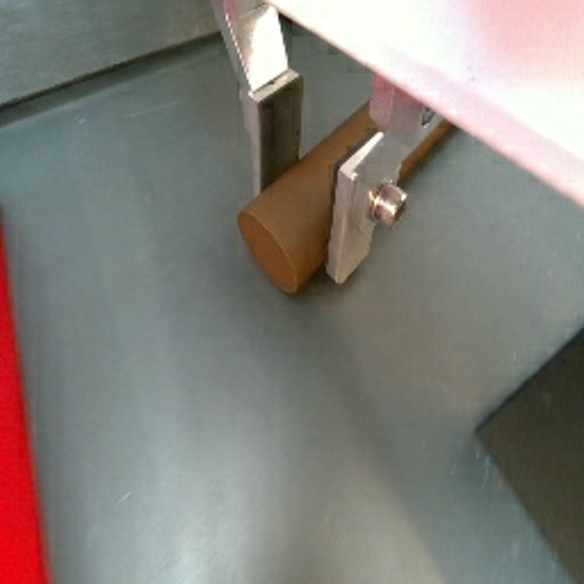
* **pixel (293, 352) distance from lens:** 0.13 m
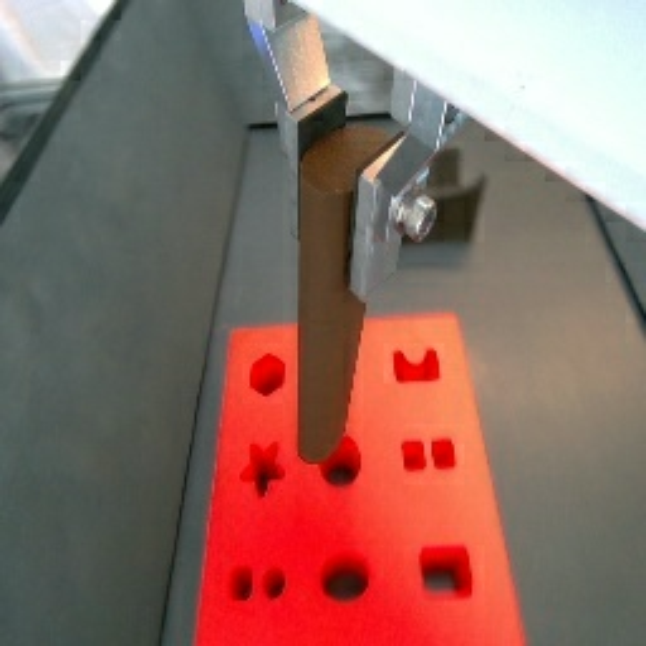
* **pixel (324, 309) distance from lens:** 0.15 m
